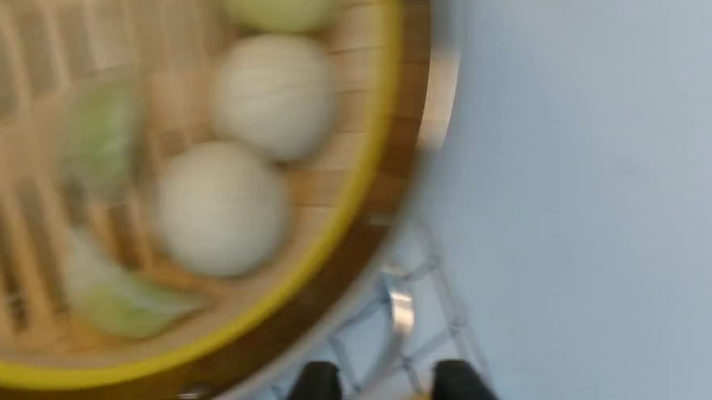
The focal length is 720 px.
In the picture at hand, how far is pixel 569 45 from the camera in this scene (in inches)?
12.00

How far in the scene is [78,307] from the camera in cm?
25.5

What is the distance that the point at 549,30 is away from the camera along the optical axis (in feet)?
1.014

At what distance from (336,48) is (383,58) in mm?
23

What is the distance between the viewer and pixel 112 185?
0.258 meters

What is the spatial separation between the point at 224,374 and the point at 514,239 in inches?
7.46

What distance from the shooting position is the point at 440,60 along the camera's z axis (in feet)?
1.014

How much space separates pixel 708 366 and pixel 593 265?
70 millimetres

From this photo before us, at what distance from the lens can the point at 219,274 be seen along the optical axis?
0.888 feet

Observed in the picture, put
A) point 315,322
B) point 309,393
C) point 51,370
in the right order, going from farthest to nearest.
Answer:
point 315,322, point 51,370, point 309,393

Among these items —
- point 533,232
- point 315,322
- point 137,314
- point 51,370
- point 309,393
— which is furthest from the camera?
point 533,232

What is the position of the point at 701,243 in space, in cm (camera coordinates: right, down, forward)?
(14.6, 1.8, 30.5)

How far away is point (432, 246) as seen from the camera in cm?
42.7

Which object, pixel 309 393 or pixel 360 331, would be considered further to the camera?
pixel 360 331

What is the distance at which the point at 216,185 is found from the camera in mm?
261

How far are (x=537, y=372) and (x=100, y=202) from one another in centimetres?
29.9

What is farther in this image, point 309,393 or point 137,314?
point 137,314

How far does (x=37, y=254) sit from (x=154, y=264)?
0.039 m

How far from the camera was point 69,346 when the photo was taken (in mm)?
249

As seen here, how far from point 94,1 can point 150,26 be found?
0.068ft

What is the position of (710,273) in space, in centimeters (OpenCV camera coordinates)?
(15.2, 3.1, 31.0)

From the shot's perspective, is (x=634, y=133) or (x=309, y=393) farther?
(x=634, y=133)

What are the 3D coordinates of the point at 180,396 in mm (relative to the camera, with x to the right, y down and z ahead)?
(-63, 71, 262)
